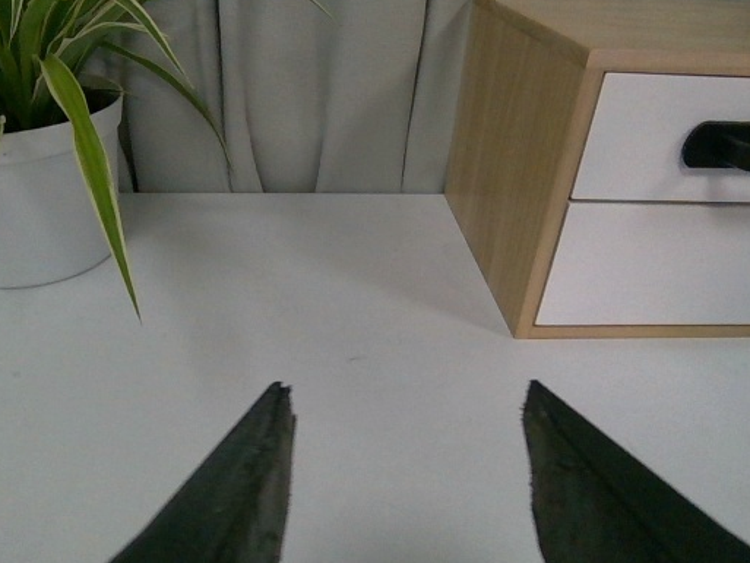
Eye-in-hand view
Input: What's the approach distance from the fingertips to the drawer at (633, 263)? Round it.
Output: 28 cm from the fingertips.
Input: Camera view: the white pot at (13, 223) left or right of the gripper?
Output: My answer: left.
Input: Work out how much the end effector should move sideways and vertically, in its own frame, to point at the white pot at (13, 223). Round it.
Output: Shift 25 cm left and 10 cm down.
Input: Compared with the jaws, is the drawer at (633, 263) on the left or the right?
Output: Pretty sure it's right.
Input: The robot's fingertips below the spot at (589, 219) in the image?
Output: Yes.
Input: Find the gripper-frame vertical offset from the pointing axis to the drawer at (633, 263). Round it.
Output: You'd move 12 cm down.
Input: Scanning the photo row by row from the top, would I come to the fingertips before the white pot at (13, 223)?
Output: No.
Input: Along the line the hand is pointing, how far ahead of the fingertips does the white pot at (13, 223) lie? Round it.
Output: Still 32 cm.
